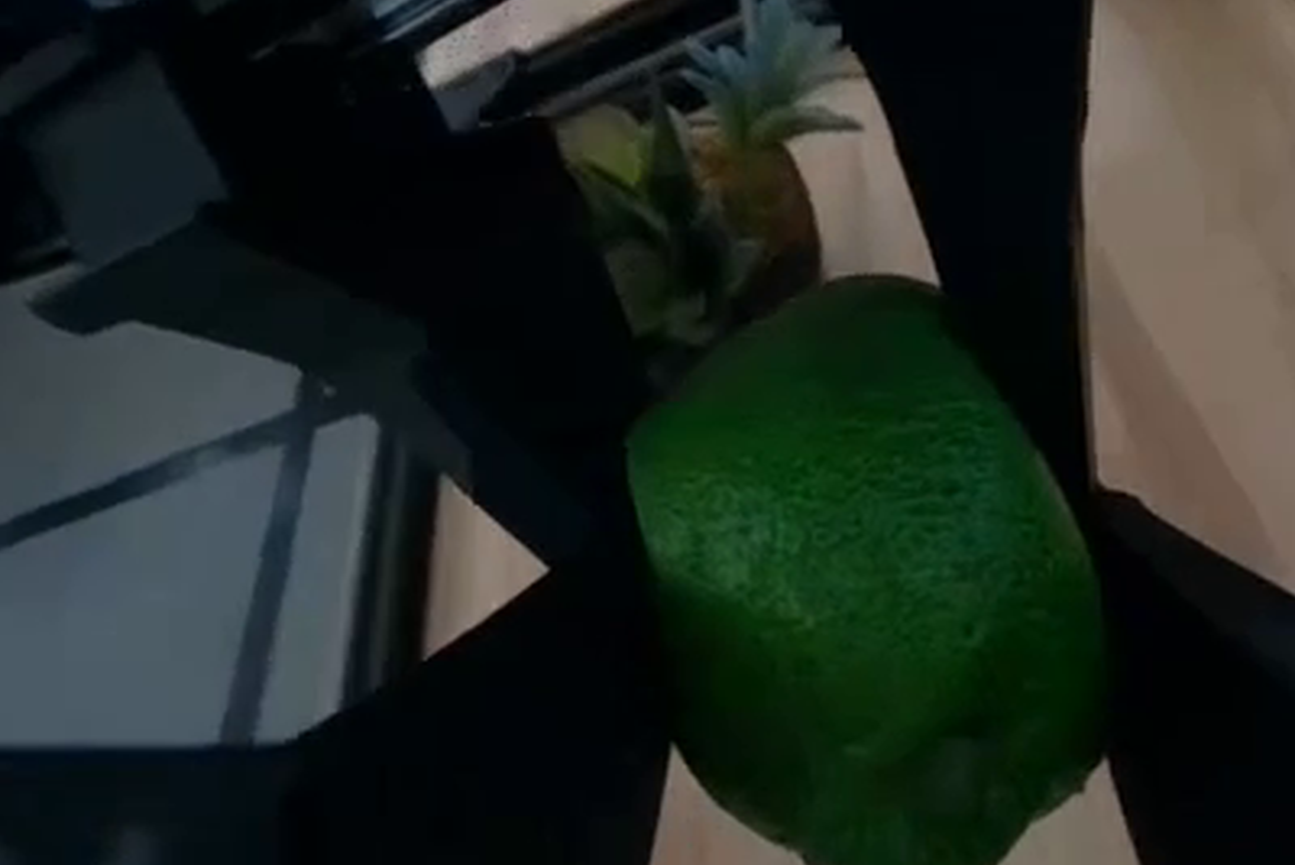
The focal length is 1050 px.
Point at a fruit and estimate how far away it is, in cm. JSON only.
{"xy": [866, 545], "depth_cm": 8.3}
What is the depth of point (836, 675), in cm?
8.3
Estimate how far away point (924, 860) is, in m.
0.088
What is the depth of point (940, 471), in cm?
8.5
